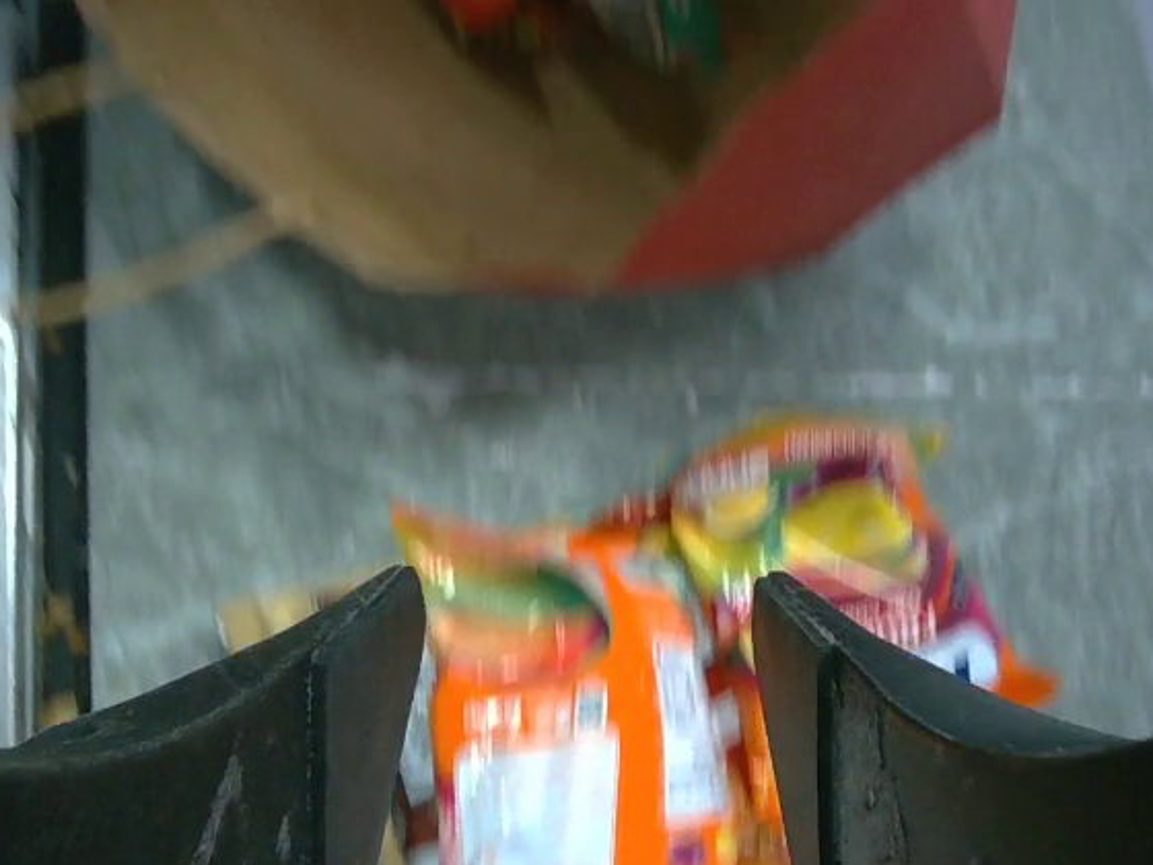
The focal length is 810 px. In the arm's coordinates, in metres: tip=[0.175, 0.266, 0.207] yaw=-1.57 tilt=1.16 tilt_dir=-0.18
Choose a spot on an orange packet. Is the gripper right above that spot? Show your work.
Orange packet: at (563, 785)
Going straight down, the gripper lands at: (470, 622)
Gap right in the picture ≈ 0.029 m
Gap up in the picture ≈ -0.048 m
Picture right, in the arm's axes = (cos(yaw), sin(yaw)) = (cos(-1.57), sin(-1.57)) = (0.001, -1.000)
Picture up, in the arm's axes = (-sin(yaw), cos(yaw)) = (1.000, 0.001)
Move = gap right × picture right + gap up × picture up = 0.029 × (0.001, -1.000) + (-0.048) × (1.000, 0.001) = (-0.048, -0.029) m
New position = tip + move = (0.175, 0.266) + (-0.048, -0.029) = (0.127, 0.237) m
Distance to move = √((-0.048)² + (-0.029)²) = 0.056 m
Lined up (within 0.02 m)? 0.056 ≥ 0.02, so no
